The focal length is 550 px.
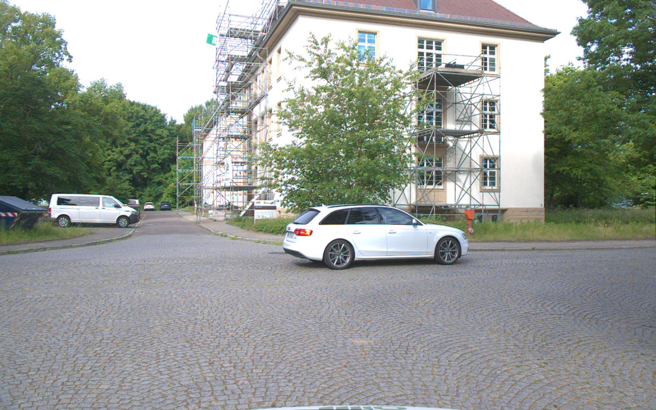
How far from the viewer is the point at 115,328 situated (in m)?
6.56

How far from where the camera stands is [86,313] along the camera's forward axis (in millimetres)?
7482

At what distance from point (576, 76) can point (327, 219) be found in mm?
19746

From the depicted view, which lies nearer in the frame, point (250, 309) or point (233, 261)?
point (250, 309)

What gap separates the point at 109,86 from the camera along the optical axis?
61088 mm

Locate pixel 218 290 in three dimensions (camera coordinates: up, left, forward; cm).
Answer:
(-142, 192, 925)

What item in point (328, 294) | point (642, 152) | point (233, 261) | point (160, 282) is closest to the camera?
point (328, 294)

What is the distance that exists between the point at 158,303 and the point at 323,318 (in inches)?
100

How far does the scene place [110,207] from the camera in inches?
1357

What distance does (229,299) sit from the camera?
839 centimetres

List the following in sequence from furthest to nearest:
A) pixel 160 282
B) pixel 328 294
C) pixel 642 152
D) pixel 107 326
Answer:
pixel 642 152
pixel 160 282
pixel 328 294
pixel 107 326

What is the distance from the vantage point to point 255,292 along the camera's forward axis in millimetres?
9084

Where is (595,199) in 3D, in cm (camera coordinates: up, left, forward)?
(15, -2169, 4558)

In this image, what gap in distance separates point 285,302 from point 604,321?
446 cm

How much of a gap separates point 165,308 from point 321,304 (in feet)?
7.38

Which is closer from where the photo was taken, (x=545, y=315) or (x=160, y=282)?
(x=545, y=315)

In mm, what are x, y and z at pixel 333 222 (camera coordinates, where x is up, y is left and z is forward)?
(-448, 3, 12459)

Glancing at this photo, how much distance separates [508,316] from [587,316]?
1105mm

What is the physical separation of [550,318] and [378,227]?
5682 millimetres

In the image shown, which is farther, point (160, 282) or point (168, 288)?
point (160, 282)

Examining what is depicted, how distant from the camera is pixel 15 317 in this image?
721 cm

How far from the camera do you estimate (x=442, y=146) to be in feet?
112

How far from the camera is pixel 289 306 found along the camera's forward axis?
26.2 ft
